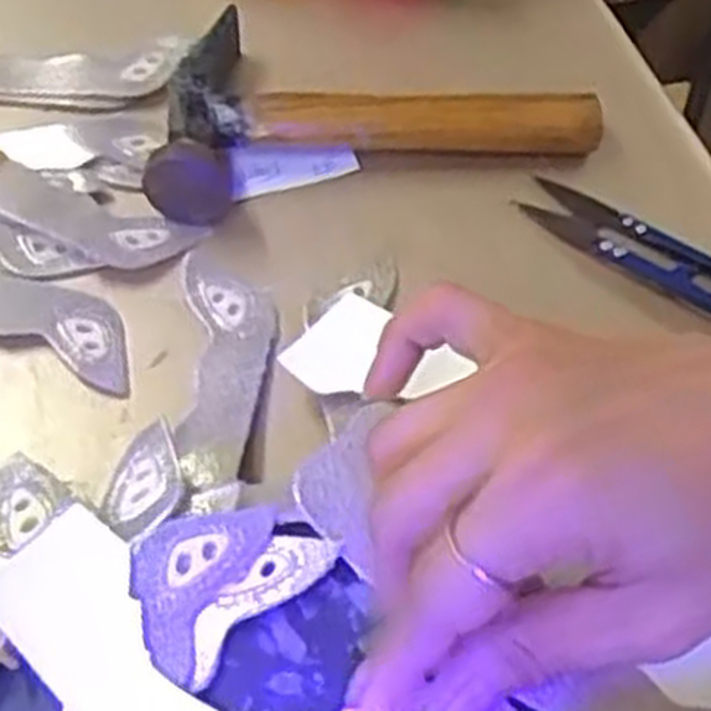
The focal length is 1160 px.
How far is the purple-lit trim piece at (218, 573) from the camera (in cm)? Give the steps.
Edge pixels: (159, 672), (306, 533)
Real span parallel to the image plane ≈ 5.1 cm
Span in the image = √((306 - 159)² + (672 - 533)²) = 202 px
Distance = focal length · real span / span in the image = 1160 · 5.1 / 202 = 29.3 cm
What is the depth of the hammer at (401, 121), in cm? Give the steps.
Edge pixels: (188, 52), (595, 150)
Real span parallel to the image plane ≈ 15.5 cm
Span in the image = √((595 - 188)² + (150 - 52)²) = 419 px
Distance = focal length · real span / span in the image = 1160 · 15.5 / 419 = 42.9 cm
